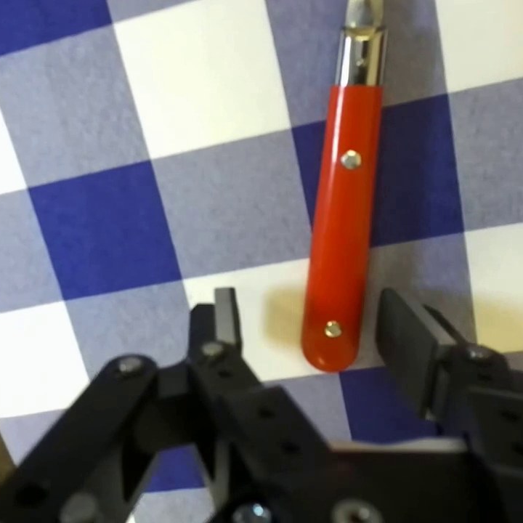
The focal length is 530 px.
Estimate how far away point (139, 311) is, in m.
0.19
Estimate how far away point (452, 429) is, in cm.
12.0
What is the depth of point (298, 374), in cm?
18.6
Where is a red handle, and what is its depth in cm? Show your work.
Position in the image: (342, 219)
Edges: (327, 371), (356, 85)
Size in the image = sqrt((356 - 327)^2 + (371 - 85)^2) = 287 px
Actual size ≈ 8.8 cm
Distance from the camera = focal length * actual size / size in the image = 530 * 8.8 / 287 = 16.3 cm
